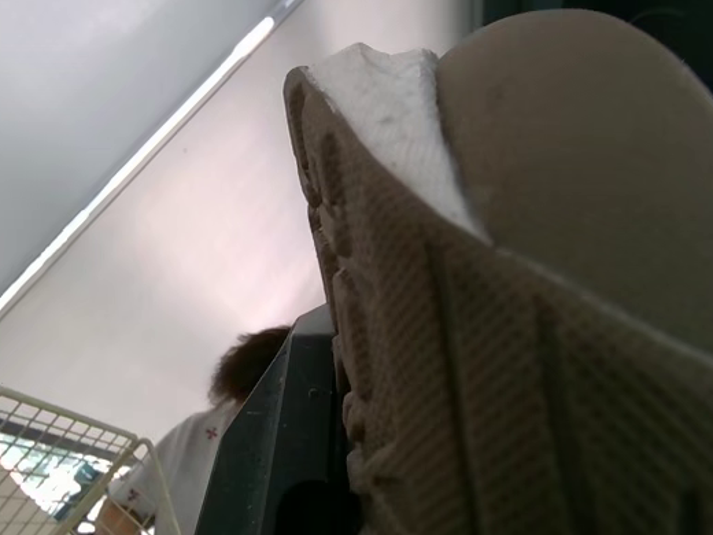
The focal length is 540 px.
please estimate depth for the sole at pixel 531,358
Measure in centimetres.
Approx. 6.1 cm.

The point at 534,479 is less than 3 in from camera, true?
Yes.

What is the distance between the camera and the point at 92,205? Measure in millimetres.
Approx. 1079 mm.

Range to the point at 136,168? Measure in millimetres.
Approx. 1120 mm.

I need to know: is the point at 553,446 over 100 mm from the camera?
No.

